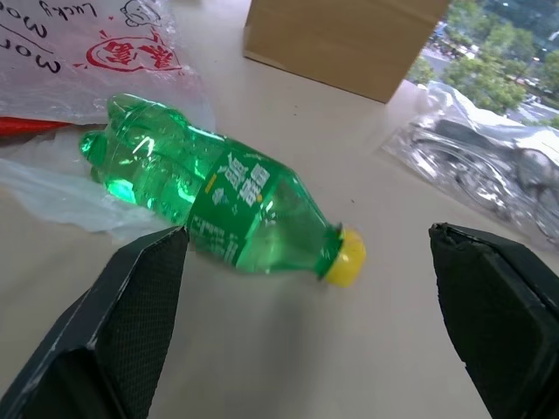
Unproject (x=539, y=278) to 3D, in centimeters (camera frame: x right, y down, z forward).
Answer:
(5.0, 1.3, 6.5)

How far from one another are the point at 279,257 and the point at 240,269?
0.022 m

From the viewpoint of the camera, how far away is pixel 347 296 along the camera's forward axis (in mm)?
207

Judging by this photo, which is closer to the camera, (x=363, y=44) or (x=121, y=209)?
(x=121, y=209)

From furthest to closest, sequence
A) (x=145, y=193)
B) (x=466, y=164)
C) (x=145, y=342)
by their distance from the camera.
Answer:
1. (x=466, y=164)
2. (x=145, y=193)
3. (x=145, y=342)

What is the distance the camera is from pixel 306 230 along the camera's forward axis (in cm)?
17.8

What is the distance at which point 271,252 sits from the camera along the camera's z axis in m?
0.176

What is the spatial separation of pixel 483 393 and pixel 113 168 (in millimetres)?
173

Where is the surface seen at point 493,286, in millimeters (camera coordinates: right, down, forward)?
(44, 16, 69)

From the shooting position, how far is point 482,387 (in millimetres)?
73

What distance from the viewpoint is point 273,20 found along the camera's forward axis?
385mm

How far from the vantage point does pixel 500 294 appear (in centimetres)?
6.7

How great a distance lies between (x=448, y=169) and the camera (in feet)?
1.159

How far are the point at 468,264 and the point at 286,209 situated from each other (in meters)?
0.103

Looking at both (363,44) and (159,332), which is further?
(363,44)

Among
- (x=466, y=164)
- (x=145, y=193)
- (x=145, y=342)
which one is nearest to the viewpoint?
(x=145, y=342)

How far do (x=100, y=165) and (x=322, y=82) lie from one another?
1.099ft

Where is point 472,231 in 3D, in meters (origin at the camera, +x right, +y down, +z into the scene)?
(0.050, 0.006, 0.086)

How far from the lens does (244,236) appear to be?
0.169 meters

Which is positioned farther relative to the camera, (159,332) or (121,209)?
(121,209)

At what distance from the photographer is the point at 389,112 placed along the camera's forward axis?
44.9 cm

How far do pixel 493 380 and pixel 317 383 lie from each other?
11.0 cm

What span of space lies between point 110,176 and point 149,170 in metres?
0.022
